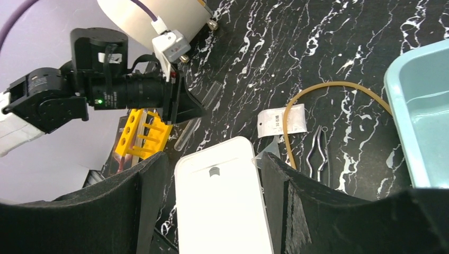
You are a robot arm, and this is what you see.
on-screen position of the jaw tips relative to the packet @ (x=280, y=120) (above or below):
Below.
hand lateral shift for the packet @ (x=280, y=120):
121 mm right.
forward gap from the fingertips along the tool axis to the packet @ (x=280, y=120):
219 mm.
